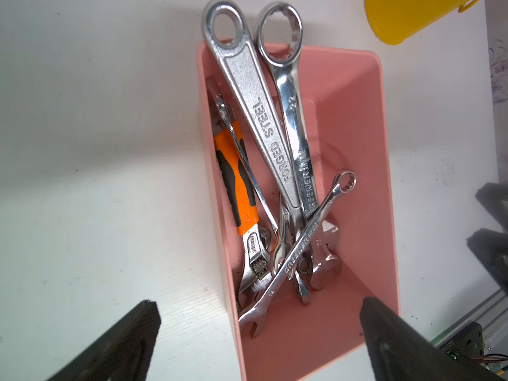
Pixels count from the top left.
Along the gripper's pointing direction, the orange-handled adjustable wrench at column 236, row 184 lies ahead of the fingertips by 0.116 m.
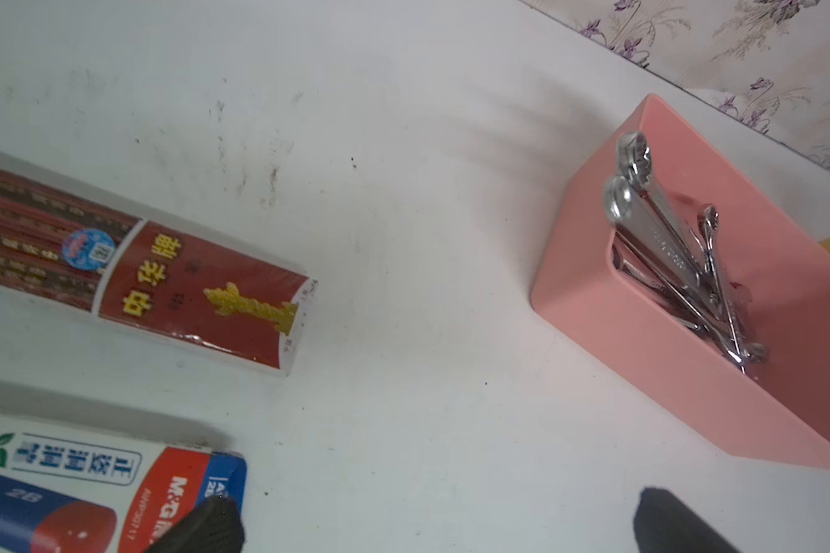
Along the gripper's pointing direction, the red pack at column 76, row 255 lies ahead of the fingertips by 0.115 m.
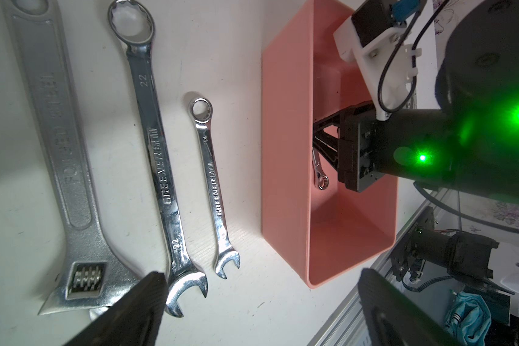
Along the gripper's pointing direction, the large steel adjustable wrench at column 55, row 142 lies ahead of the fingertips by 0.070 m.
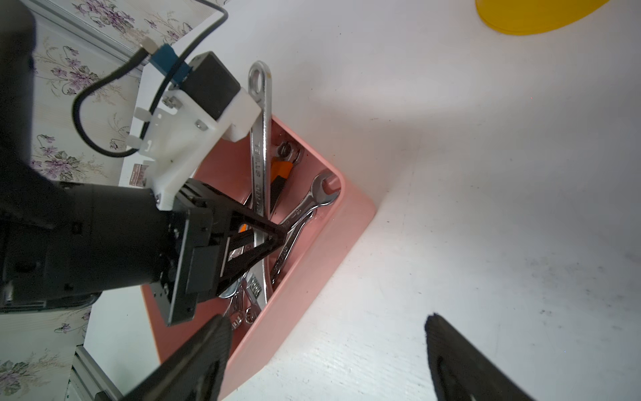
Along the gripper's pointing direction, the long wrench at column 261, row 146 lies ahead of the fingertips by 0.123 m.
